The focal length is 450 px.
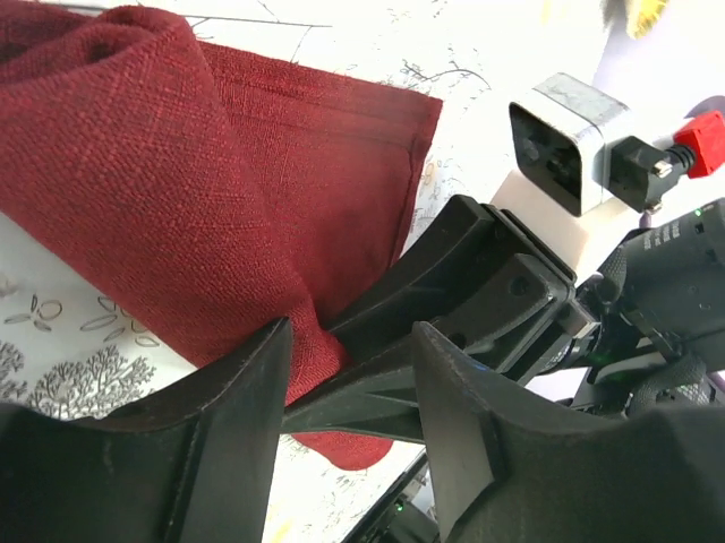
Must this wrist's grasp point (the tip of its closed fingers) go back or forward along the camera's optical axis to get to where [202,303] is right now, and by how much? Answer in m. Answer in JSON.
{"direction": "back", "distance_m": 0.023}

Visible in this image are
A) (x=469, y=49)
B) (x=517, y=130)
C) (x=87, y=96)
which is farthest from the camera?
(x=469, y=49)

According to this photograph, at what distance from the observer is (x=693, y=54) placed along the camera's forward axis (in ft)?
1.618

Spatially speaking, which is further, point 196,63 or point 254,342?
point 254,342

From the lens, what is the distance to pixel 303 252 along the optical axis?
0.188 m

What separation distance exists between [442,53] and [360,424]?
0.184 metres

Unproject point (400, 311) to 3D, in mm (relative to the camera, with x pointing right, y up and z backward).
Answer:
(21, -16, -198)

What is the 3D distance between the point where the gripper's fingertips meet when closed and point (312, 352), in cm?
2.9

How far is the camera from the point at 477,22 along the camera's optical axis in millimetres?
239

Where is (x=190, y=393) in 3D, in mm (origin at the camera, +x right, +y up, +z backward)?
(-31, -22, -84)

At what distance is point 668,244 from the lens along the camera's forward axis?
202mm

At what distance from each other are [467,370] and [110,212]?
85 mm

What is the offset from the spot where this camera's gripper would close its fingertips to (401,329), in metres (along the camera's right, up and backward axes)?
(0.023, -0.007, -0.053)

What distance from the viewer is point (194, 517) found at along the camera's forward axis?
0.219ft

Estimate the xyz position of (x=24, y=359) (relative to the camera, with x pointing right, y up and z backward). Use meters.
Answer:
(-0.085, -0.022, -0.114)

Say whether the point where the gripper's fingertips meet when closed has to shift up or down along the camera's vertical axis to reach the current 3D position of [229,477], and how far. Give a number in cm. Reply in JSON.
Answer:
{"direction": "down", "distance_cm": 1.8}

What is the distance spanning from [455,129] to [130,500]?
262 millimetres

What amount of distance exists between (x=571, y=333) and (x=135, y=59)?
0.546ft

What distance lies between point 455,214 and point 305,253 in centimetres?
6.9

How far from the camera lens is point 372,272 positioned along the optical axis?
24.3 centimetres

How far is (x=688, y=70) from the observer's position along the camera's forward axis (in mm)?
498

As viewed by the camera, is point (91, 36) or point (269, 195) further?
point (269, 195)

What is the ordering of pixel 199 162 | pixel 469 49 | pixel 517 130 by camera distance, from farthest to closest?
1. pixel 469 49
2. pixel 517 130
3. pixel 199 162

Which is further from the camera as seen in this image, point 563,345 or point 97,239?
point 563,345

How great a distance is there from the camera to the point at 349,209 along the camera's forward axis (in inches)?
8.02

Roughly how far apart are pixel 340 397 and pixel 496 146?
250mm

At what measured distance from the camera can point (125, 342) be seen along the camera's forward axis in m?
0.137
